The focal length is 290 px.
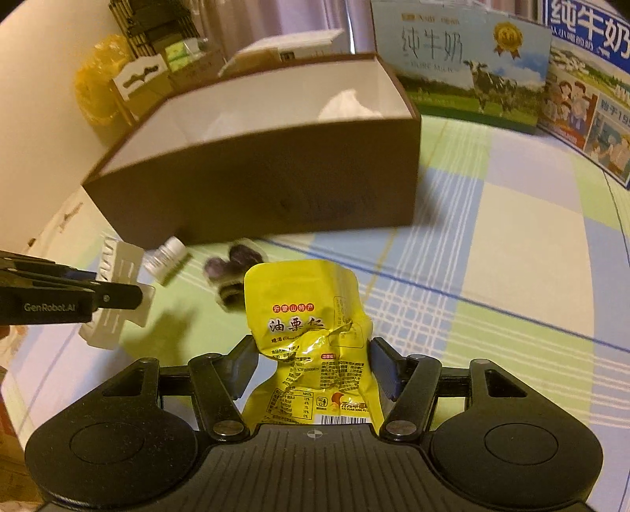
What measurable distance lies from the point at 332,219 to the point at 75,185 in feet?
5.33

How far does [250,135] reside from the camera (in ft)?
0.66

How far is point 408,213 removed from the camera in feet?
0.86

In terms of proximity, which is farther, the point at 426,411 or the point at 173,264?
the point at 173,264

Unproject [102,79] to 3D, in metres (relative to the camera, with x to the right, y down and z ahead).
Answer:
(-0.994, -0.897, 0.877)

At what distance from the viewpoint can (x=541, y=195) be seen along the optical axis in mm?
273

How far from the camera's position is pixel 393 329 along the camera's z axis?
219 millimetres

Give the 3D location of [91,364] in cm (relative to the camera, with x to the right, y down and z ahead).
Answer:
(-24.6, 10.2, 24.3)

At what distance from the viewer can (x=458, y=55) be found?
302 mm

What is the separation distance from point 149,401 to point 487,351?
0.22 m

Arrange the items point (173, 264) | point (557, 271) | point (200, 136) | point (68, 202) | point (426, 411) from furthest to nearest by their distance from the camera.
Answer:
1. point (68, 202)
2. point (200, 136)
3. point (173, 264)
4. point (557, 271)
5. point (426, 411)

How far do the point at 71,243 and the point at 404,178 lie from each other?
1.20 meters

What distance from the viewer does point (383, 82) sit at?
1.053ft

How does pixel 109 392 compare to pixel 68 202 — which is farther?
pixel 68 202

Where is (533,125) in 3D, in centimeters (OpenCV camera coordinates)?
(35.4, -23.7, 33.3)

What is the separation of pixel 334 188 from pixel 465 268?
5.32 inches

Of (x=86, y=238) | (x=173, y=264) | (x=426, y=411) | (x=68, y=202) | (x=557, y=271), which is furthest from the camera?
(x=68, y=202)

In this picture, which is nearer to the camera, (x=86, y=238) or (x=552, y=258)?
(x=552, y=258)

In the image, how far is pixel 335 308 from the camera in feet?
0.39

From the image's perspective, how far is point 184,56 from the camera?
1.00 m

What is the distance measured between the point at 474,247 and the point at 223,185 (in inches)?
9.32

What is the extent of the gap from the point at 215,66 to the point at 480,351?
1379mm

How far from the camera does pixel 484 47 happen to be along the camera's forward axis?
27.3 centimetres
